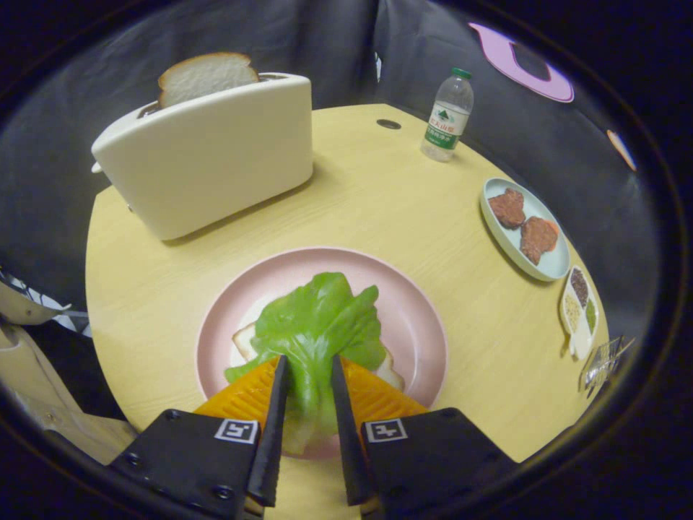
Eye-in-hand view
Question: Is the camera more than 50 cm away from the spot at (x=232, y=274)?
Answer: no

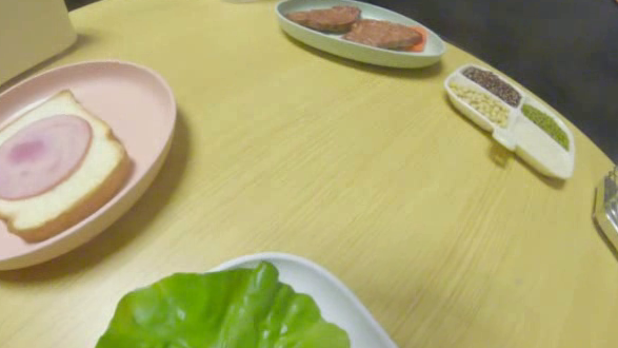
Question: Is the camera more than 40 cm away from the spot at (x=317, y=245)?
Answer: no

